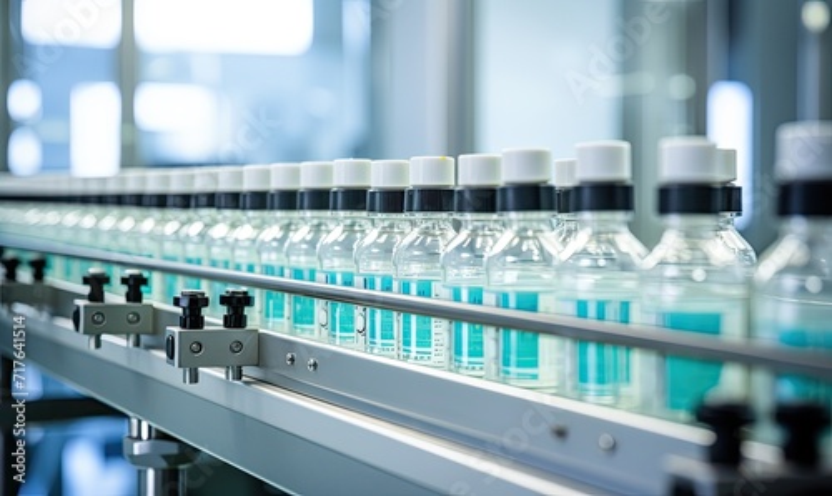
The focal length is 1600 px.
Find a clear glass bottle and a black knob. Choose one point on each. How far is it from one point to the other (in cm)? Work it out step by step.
Clear glass bottle: pixel (691, 283), depth ≈ 76.7 cm
Black knob: pixel (724, 428), depth ≈ 63.3 cm
Offset in the image plane ≈ 5.5 cm
Depth offset = 76.7 - 63.3 = 13.4 cm
Total distance = √(offset in the image plane² + depth offset²) = √(5.5² + 13.4²) = 14.5 cm
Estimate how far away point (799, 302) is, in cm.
71.0
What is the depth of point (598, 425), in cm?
72.3
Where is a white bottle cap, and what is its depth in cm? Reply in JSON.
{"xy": [688, 160], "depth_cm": 72.2}
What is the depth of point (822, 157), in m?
0.655
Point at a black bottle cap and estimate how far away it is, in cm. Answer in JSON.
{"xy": [691, 198], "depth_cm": 72.4}
